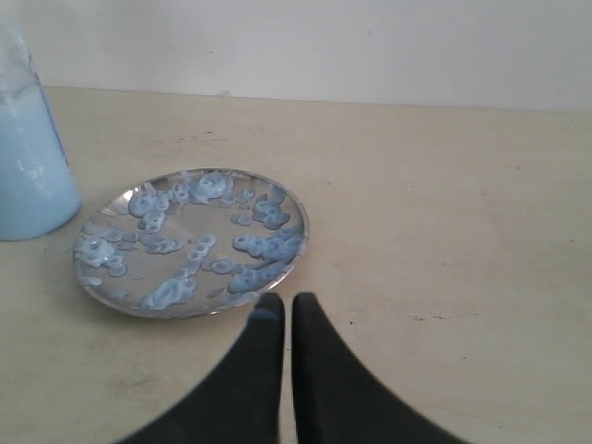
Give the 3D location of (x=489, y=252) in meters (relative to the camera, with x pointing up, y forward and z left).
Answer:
(-0.039, 0.388, -0.165)

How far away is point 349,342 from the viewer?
12.23 inches

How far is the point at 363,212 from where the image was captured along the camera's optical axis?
0.438m

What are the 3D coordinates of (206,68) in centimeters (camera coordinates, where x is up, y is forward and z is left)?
(20.0, 67.1, 12.9)

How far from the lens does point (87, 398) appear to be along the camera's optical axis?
0.919ft

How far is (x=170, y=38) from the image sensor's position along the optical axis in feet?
2.139

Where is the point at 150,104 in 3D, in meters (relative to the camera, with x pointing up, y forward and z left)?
(0.147, 0.670, 0.211)

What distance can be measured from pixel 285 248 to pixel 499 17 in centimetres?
42.4

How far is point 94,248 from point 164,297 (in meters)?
0.087

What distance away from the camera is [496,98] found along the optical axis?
0.631 meters

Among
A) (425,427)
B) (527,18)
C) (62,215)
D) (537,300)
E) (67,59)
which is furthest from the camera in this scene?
(67,59)

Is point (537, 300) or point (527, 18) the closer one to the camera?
point (537, 300)

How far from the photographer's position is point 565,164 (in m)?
0.510

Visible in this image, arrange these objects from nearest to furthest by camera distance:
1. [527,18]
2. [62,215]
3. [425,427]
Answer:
1. [425,427]
2. [62,215]
3. [527,18]

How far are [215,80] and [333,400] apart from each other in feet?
2.156

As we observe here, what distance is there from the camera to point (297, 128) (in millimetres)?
598

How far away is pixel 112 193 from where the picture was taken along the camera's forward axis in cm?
47.2

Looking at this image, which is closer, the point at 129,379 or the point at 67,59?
the point at 129,379

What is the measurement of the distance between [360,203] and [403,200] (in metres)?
0.044

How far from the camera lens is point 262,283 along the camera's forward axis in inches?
13.47

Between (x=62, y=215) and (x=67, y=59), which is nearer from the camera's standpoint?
(x=62, y=215)

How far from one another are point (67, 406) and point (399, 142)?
434 mm

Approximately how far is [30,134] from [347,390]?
0.383m
